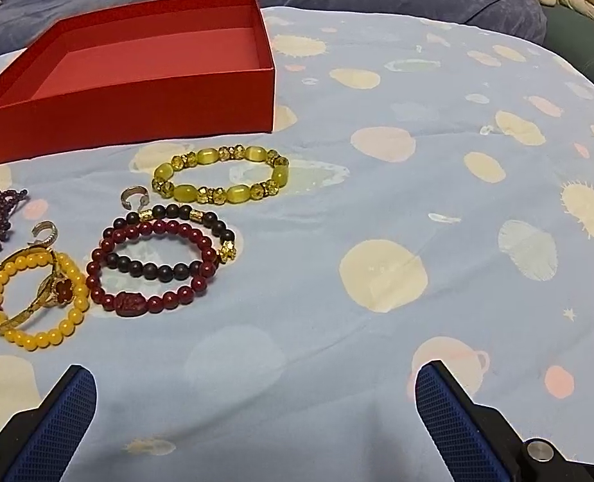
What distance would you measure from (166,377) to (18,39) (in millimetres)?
1023

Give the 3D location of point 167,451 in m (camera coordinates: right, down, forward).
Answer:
(-0.049, 0.083, 0.135)

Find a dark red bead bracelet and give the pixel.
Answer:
(155, 271)

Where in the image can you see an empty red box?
(139,72)

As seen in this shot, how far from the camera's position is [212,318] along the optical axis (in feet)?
0.59

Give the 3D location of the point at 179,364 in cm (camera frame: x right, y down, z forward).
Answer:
(-5.0, 5.4, 16.1)

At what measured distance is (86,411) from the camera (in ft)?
0.33

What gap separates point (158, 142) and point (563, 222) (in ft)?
0.96

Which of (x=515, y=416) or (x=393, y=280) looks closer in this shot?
(x=515, y=416)

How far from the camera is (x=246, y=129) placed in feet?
0.89

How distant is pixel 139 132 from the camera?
10.16 inches

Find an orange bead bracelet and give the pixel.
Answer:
[40, 300]

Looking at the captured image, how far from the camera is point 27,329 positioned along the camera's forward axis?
16.4 cm

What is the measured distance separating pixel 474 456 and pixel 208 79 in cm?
24.3

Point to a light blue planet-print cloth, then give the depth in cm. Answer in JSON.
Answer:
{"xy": [447, 245], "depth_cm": 21.5}

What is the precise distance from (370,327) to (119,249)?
137mm

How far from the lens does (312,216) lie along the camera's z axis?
224 mm

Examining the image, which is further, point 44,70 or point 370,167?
point 44,70

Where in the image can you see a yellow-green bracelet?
[221,174]

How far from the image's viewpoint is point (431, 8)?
88.1 cm

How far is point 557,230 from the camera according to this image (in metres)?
0.23

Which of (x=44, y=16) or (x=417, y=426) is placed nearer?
(x=417, y=426)
